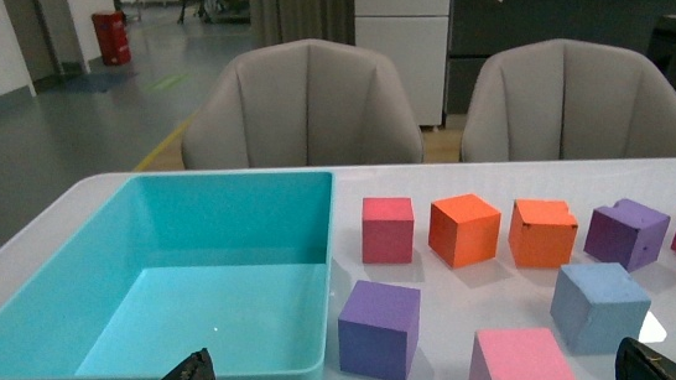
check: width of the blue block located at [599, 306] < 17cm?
Yes

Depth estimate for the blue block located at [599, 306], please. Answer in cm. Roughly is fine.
42cm

